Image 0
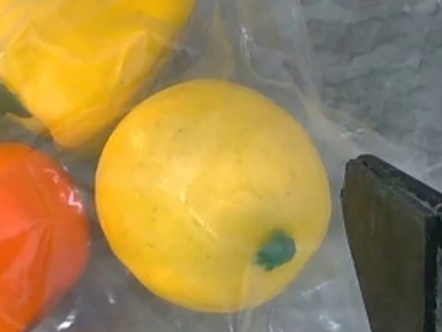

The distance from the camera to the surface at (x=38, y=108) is 235 mm.
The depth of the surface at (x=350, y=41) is 293 mm.
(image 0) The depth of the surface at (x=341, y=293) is 280 mm.
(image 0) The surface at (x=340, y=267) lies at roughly 281 mm from the camera.
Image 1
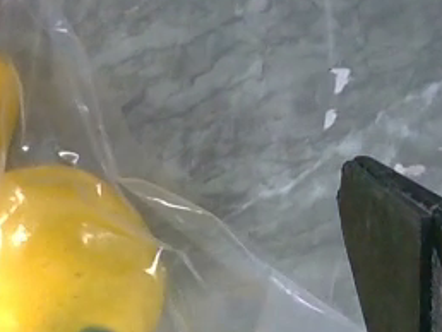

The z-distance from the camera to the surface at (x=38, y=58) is 284 mm.
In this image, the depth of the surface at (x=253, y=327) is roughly 266 mm.
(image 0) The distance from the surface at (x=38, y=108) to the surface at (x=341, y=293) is 140 mm.
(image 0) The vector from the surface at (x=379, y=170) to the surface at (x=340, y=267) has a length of 155 mm.
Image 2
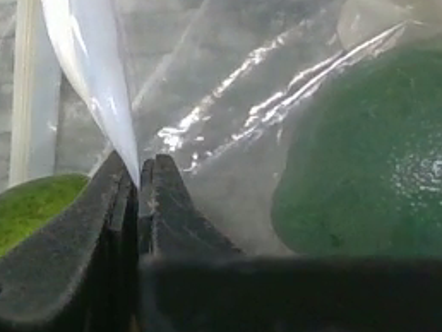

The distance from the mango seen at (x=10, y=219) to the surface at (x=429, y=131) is 91 mm.
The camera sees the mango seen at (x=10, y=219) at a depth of 143 mm.
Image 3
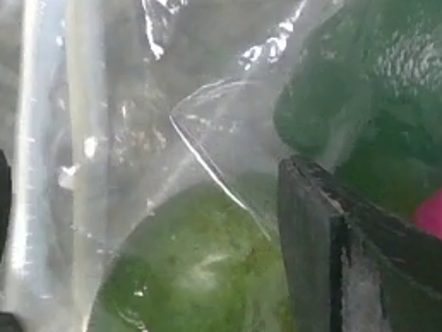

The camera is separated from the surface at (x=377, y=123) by 162 mm.
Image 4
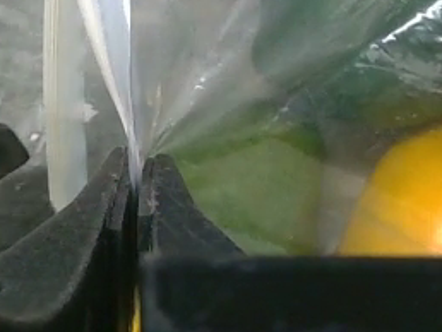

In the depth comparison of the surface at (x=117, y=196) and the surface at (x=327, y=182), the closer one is the surface at (x=117, y=196).
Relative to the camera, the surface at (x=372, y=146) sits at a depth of 193 mm.
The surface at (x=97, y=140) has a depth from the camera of 226 mm.
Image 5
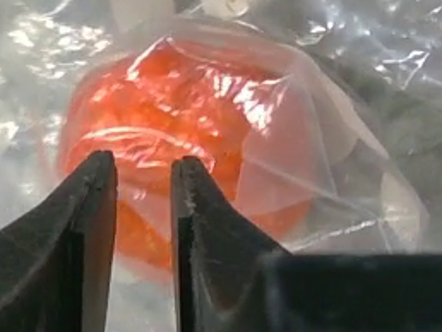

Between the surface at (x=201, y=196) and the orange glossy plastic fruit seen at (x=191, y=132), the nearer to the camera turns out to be the surface at (x=201, y=196).
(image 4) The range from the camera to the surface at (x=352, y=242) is 194 mm.
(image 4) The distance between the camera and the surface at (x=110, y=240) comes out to 96 mm.
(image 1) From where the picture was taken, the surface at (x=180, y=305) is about 273 mm away.
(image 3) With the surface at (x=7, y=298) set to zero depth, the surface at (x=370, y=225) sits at -123 mm.
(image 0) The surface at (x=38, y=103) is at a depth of 234 mm.
